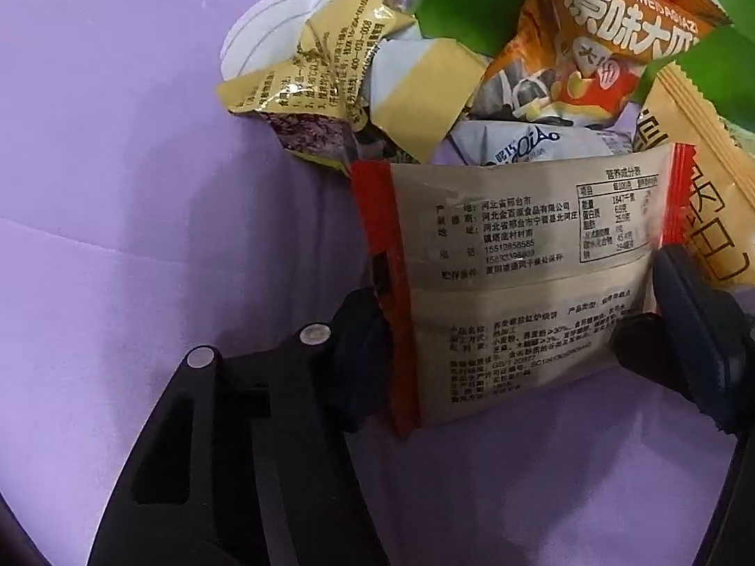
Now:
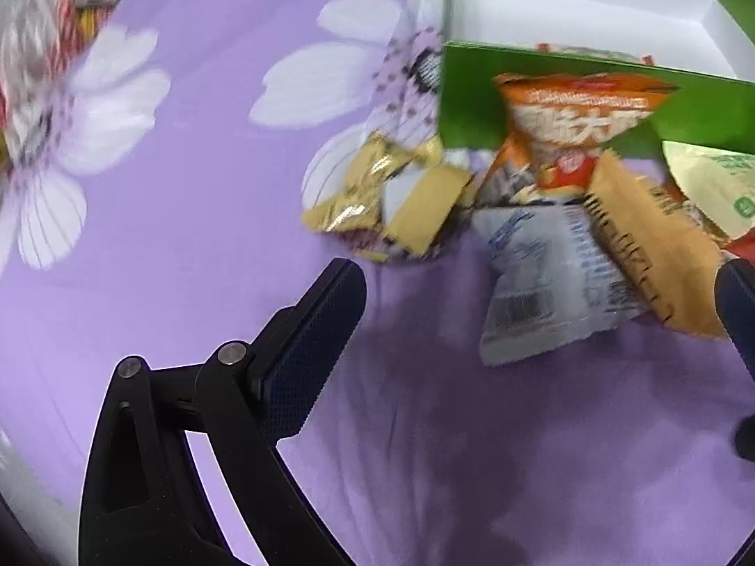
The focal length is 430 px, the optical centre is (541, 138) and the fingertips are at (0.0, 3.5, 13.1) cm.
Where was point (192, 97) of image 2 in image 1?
out of view
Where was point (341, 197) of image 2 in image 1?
[286, 66]
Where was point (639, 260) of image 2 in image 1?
[710, 197]
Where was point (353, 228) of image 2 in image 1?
[297, 113]
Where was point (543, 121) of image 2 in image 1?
[608, 13]
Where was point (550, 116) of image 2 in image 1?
[619, 10]
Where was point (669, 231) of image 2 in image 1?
[745, 166]
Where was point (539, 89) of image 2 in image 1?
out of view
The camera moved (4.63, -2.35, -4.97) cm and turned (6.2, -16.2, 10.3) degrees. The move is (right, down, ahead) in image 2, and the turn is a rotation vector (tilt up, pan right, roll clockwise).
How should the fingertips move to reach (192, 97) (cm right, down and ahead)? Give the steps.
Same point in image 1: out of view, so can't triangulate
Depth ≈ 20.2 cm
Right of the camera ≈ -21.9 cm
Down from the camera ≈ -2.6 cm
Offset = (right, down, depth) − fingertips = (-21.9, -2.6, 20.2) − (0.0, 3.5, 13.1) = (-21.9, -6.1, 7.1) cm
Would closing now pinch that exact spot? no
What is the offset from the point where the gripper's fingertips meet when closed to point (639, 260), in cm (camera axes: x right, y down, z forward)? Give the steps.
Same point in image 1: (710, 197)
Lens distortion: small
Corrected for the turn = (710, 197) rotated by (-6.2, 16.2, -10.3) degrees = (893, 210)
Parallax in x = 893 − 639 = 254 px
Pixels from centre = 893 − 541 = 352 px
Depth = (focal length × move right − pixels from centre × move ahead) ÷ parallax = (430 × 4.63 − 352 × (-4.97)) ÷ 254 = (1990.9 − (-1749.44)) ÷ 254 = 3740.34 ÷ 254 = 14.7 cm
Right of the camera ≈ 3.5 cm
Down from the camera ≈ 4.4 cm
Offset = (right, down, depth) − fingertips = (3.5, 4.4, 14.7) − (0.0, 3.5, 13.1) = (3.5, 0.9, 1.6) cm
Would closing now pinch that exact spot? maybe
